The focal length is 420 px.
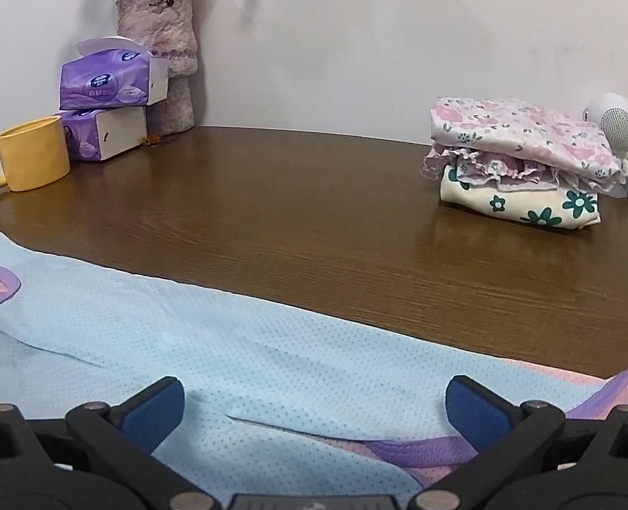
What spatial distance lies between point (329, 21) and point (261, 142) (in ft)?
0.706

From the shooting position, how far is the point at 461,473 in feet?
0.200

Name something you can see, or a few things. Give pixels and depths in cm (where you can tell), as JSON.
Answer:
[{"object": "white speaker", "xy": [618, 119], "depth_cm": 40.4}, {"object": "light blue mesh garment", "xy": [260, 347]}, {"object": "brown table", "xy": [317, 190], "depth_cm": 40.7}]

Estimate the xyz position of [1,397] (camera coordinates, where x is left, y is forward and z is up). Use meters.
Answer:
(0.158, 0.160, -0.069)

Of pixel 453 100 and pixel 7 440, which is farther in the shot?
pixel 453 100

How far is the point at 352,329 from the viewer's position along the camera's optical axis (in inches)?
8.24

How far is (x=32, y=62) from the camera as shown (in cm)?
80.7

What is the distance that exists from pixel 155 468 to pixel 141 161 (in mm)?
515

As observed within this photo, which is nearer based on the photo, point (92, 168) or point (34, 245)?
point (34, 245)

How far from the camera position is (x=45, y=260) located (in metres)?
0.268

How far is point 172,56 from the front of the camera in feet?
1.872

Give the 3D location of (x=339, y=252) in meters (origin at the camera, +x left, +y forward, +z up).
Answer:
(-0.018, 0.300, 0.002)

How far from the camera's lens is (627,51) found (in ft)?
1.346

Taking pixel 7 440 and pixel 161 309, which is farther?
pixel 161 309

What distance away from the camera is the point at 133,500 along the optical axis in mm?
50

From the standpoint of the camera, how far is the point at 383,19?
533mm

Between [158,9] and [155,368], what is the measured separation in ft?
1.867

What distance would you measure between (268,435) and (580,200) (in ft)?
1.059
